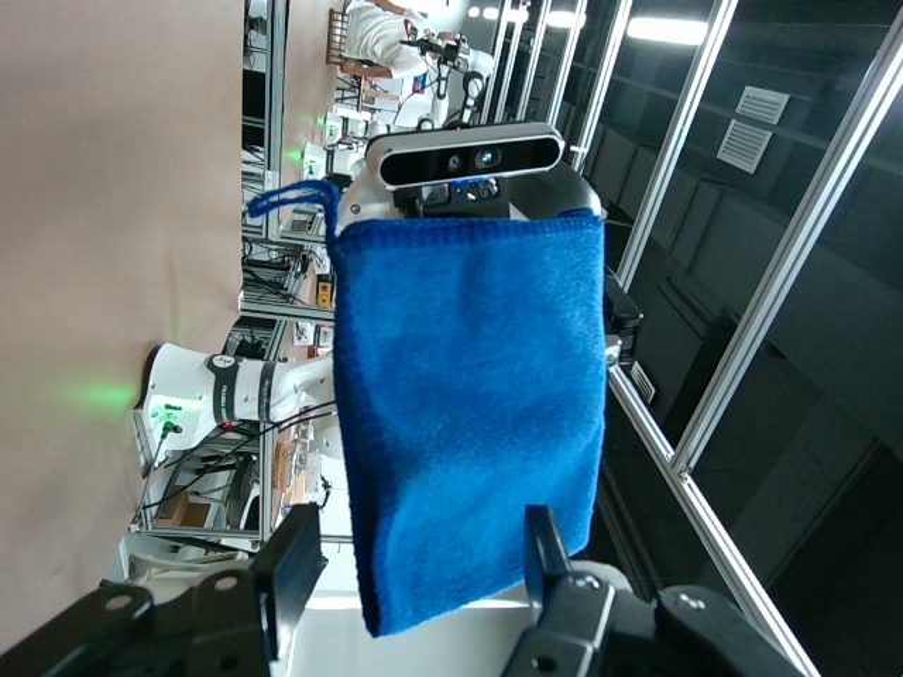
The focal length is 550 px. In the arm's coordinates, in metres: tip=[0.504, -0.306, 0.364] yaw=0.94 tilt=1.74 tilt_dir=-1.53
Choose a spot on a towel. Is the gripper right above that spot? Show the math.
Towel: at (473, 409)
Going straight down, the gripper lands at: (385, 550)
Error right in the image ≈ 0.020 m
Error up in the image ≈ -0.039 m (as if seen from straight overhead; perspective puts the point's pixel above the landing spot)
Image right, in the arm's axes = (cos(yaw), sin(yaw)) = (cos(0.94), sin(0.94)) = (0.590, 0.808)
Image up, in the arm's axes = (-sin(yaw), cos(yaw)) = (-0.808, 0.590)
Move = error right × image right + error up × image up = 0.020 × (0.590, 0.808) + (-0.039) × (-0.808, 0.590) = (0.043, -0.007) m
New position = tip + move = (0.504, -0.306) + (0.043, -0.007) = (0.547, -0.313) m
Length of the move = √(0.043² + (-0.007)²) = 0.044 m
Lined up (within 0.02 m)? 0.044 ≥ 0.02, so no
